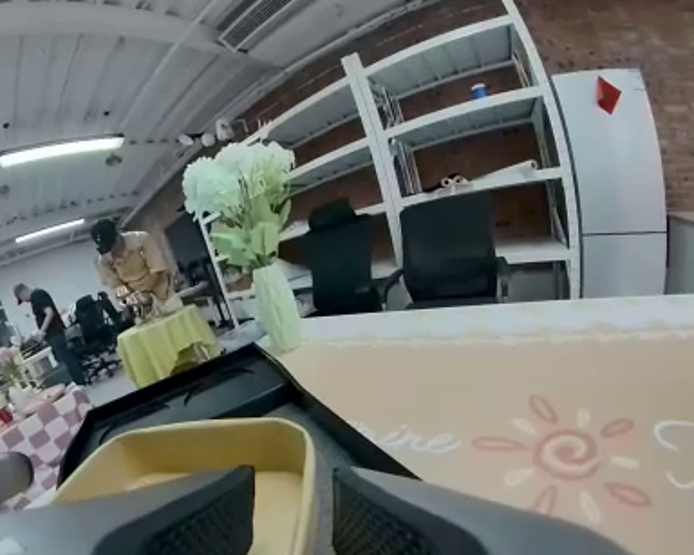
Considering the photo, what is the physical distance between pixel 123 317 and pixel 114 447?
5.369 metres

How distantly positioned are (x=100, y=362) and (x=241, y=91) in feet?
13.750

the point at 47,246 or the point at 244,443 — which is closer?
the point at 244,443

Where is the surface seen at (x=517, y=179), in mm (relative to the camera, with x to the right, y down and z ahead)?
(903, -534, 1386)

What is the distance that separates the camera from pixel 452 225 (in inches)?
56.43

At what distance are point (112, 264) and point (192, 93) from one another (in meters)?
2.242

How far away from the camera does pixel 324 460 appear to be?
6.04 inches

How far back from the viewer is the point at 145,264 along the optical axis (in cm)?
162.0

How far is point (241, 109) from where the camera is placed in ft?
9.208

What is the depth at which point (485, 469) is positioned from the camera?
134 mm

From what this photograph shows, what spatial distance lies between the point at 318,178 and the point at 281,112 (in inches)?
34.52

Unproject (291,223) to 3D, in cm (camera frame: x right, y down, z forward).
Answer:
(-58.0, -59.6, 294.1)

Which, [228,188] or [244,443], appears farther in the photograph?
[228,188]

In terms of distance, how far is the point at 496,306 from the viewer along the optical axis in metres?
0.384

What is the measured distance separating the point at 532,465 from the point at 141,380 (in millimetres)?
1874

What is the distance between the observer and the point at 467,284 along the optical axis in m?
1.398

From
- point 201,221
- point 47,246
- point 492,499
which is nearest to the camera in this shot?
point 492,499

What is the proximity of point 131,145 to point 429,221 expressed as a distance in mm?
3805

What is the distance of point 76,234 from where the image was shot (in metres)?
3.989

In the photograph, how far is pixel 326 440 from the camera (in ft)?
0.564

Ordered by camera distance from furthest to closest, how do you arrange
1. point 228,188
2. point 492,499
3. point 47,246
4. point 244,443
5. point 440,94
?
point 47,246
point 440,94
point 228,188
point 244,443
point 492,499

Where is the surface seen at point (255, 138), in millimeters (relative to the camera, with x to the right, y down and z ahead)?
(-701, -1169, 2117)

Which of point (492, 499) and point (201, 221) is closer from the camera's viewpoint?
point (492, 499)
